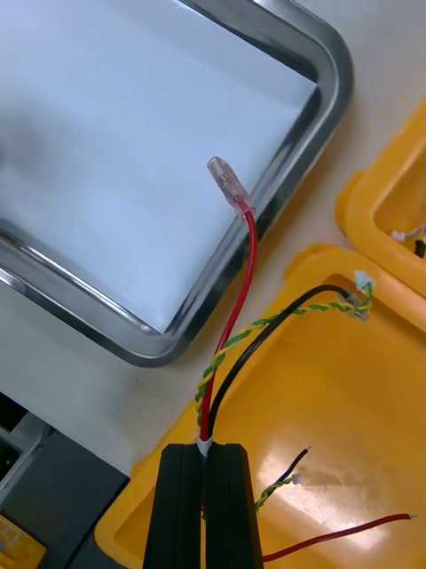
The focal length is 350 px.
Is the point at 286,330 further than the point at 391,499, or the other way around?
the point at 391,499

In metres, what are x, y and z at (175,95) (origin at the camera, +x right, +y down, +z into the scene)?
(-0.021, -0.131, 0.243)

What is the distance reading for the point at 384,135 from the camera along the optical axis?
231mm

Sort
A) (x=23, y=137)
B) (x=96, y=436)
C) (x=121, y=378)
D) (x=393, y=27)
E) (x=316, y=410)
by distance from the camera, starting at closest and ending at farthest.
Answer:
(x=393, y=27) → (x=23, y=137) → (x=316, y=410) → (x=121, y=378) → (x=96, y=436)

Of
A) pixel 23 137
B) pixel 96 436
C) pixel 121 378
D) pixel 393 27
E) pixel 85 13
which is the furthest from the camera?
pixel 96 436

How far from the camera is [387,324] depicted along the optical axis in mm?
265

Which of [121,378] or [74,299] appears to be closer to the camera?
[74,299]

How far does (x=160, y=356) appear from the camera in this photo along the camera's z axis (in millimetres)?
266

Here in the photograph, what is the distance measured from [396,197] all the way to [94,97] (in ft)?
0.740

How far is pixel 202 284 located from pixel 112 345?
84 mm

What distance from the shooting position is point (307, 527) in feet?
1.073

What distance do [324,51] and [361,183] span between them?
8.4 cm

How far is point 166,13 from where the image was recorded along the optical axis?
23.0cm

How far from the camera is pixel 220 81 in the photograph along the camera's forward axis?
0.236 metres

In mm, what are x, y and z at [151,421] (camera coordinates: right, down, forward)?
(-50, 128, 325)

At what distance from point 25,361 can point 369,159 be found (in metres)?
0.337

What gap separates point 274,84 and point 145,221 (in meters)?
0.131

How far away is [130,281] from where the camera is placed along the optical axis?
28.6cm

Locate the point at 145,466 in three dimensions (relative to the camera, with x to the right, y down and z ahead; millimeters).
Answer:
(-44, 134, 257)

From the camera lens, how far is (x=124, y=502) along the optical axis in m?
0.269

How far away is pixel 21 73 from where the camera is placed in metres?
0.255

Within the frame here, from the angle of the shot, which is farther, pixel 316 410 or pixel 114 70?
pixel 316 410

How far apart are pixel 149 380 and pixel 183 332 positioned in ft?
0.266
